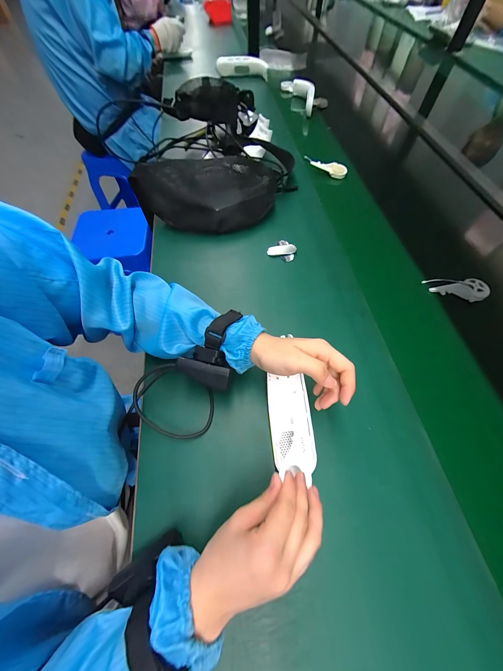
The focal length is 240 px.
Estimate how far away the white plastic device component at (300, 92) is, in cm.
85.0
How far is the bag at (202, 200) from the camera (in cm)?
52.3
